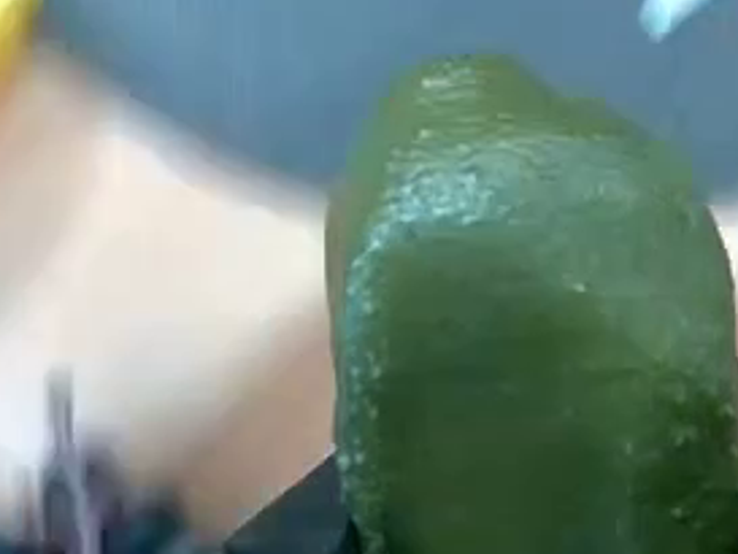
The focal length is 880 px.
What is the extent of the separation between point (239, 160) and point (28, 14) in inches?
2.34

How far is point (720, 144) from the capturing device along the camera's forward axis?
22.8cm

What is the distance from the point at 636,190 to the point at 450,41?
15.6cm

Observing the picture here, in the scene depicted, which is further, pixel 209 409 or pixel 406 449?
pixel 209 409

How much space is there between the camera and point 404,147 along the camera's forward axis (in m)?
0.085

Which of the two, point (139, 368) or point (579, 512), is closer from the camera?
point (579, 512)

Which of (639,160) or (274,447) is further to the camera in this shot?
(274,447)

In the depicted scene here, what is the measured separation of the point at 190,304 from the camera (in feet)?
0.723

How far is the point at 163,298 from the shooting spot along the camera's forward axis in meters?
0.220

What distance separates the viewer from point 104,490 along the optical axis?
0.209m

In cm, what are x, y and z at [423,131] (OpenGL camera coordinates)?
(0.5, 1.4, -8.5)

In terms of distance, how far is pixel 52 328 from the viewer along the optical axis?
21.9cm

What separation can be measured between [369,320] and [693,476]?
0.110 ft

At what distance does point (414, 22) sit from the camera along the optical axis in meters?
0.228

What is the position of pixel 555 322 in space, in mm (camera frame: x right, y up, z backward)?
(16, -4, -75)

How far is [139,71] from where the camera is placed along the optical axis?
22.4 cm

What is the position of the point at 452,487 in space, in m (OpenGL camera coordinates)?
(0.008, -0.019, -0.078)

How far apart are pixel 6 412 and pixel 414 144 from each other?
6.54 inches

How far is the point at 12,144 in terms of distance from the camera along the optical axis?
0.729ft

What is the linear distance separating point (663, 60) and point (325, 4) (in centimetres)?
8.9

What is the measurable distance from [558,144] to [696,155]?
0.538 feet
